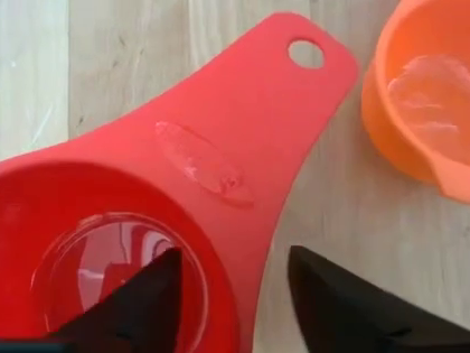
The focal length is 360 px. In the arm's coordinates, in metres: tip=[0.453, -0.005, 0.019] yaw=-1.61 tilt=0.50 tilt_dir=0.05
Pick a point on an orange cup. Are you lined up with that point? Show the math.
Orange cup: pixel (461, 84)
Going straight down, the gripper lands at: (238, 268)
Offset right in the picture ≈ 0.078 m
Offset up in the picture ≈ 0.062 m
Picture right, in the arm's axes = (cos(yaw), sin(yaw)) = (cos(-1.61), sin(-1.61)) = (-0.039, -0.999)
Picture up, in the arm's axes = (-sin(yaw), cos(yaw)) = (0.999, -0.039)
Move = offset right × picture right + offset up × picture up = 0.078 × (-0.039, -0.999) + 0.062 × (0.999, -0.039) = (0.059, -0.080) m
New position = tip + move = (0.453, -0.005) + (0.059, -0.080) = (0.512, -0.085) m
Length of the move = √(0.059² + (-0.080)²) = 0.099 m
Lined up (within 0.02 m)? 0.099 ≥ 0.02, so no
